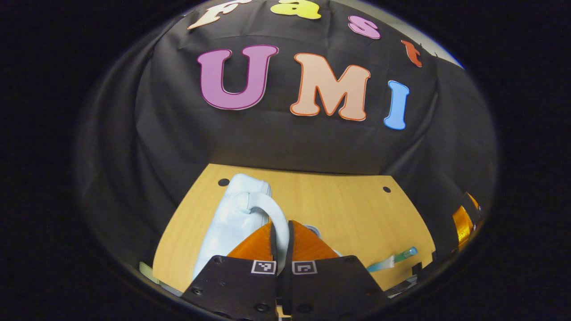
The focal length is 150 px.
the surface at (252, 109) depth (from camera) = 0.516 metres
camera range to the surface at (225, 80) = 0.413 metres
camera-to-surface at (264, 75) distance = 0.414 metres
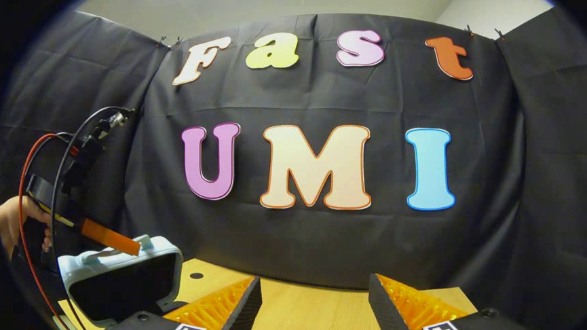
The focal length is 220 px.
the surface at (193, 98) depth (from camera) = 0.911 metres
camera range to the surface at (398, 37) = 0.743 metres
camera-to-surface at (393, 231) distance = 0.628 metres
